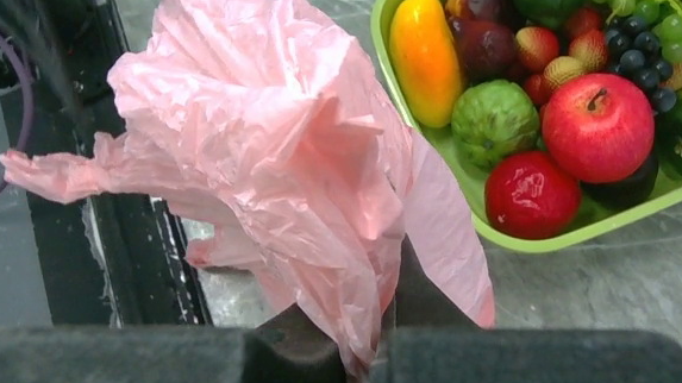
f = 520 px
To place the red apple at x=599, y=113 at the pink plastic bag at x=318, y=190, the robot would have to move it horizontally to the left in the image.
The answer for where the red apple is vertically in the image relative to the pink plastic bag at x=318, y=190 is up.
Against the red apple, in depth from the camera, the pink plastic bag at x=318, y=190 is closer.
